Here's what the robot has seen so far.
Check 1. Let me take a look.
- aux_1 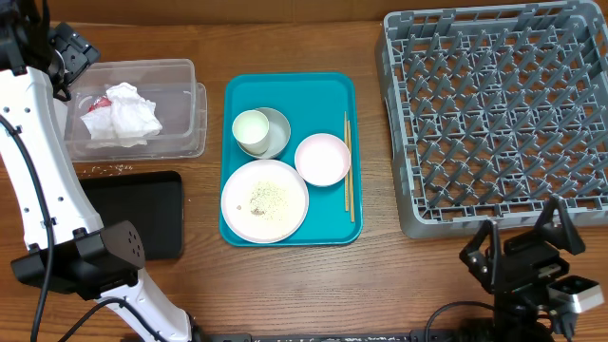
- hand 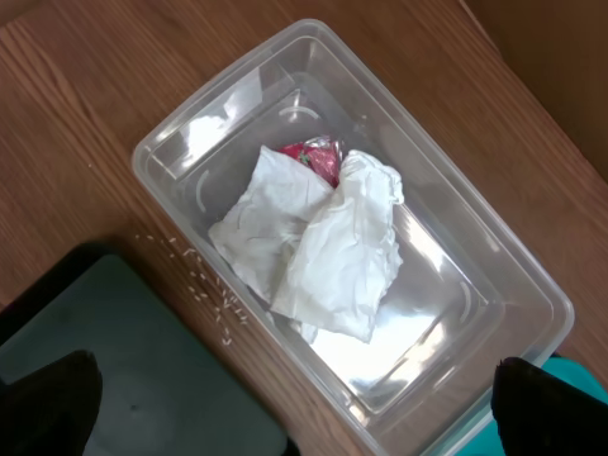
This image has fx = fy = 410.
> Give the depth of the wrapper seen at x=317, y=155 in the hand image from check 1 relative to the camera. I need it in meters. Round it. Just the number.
0.39
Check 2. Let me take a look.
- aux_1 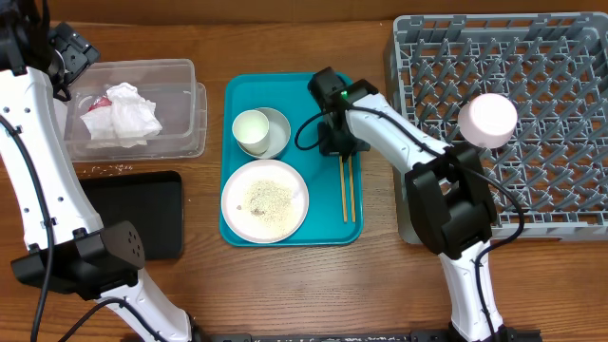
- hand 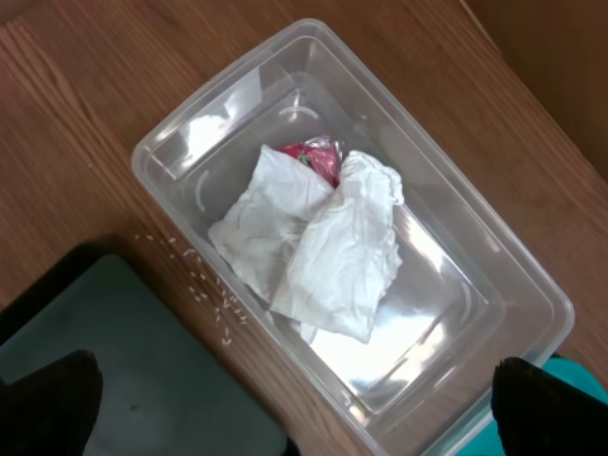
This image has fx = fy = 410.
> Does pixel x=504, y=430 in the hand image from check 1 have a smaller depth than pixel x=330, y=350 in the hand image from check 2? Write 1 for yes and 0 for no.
1
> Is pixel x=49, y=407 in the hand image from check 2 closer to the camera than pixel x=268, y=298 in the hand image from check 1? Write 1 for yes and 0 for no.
1
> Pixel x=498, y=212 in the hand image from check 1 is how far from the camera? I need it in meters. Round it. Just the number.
0.43
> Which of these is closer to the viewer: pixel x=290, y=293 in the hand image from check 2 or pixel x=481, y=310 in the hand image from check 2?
pixel x=290, y=293 in the hand image from check 2
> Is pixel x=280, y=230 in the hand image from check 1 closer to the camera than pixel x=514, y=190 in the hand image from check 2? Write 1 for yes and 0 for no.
1
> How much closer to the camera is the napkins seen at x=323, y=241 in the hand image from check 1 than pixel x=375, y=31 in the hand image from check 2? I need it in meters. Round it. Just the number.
0.09
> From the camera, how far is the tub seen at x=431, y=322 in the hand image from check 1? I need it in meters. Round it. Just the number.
0.40
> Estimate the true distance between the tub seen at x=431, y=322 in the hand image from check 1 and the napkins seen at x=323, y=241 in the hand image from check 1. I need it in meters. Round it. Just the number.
0.15
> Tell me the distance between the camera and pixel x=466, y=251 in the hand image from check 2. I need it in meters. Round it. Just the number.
0.40
